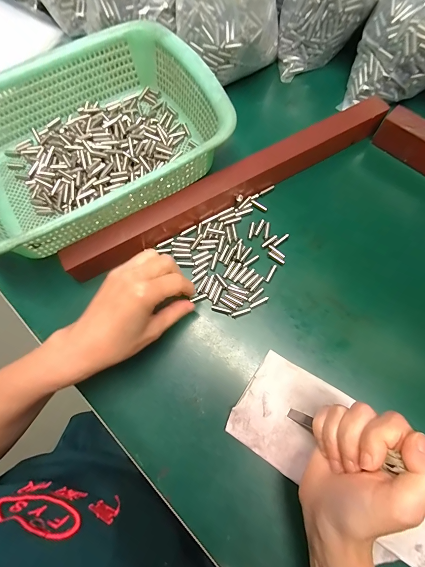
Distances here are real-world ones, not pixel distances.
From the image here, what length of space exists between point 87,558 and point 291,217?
330 mm

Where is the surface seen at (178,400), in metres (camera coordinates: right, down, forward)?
(-0.033, 0.114, 0.288)

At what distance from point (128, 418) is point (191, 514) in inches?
3.85

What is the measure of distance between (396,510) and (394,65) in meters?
0.424

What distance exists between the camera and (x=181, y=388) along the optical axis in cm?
29.2

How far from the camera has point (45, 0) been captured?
1.372 feet

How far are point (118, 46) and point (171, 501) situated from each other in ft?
1.617

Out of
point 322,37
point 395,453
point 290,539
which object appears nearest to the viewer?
point 395,453

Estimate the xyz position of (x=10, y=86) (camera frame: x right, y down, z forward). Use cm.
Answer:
(-23.0, -22.4, 33.8)

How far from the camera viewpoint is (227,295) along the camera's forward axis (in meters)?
0.315

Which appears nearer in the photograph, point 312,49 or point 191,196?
point 191,196

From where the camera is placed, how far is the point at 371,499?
178 mm

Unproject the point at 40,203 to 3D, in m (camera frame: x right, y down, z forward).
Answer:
(-0.204, -0.095, 0.353)

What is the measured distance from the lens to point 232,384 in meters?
0.290

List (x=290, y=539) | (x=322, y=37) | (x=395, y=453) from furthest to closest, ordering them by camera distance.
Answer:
(x=322, y=37), (x=290, y=539), (x=395, y=453)

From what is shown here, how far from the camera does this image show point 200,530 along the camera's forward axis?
0.827 feet

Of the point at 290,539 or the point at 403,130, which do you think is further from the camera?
the point at 403,130

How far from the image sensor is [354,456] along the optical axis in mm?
202

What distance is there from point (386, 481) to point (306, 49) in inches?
18.50

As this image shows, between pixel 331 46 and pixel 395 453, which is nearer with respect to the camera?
pixel 395 453

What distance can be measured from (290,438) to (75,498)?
7.05 inches

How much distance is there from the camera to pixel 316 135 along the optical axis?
1.079ft

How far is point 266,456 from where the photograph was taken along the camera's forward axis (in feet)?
0.874
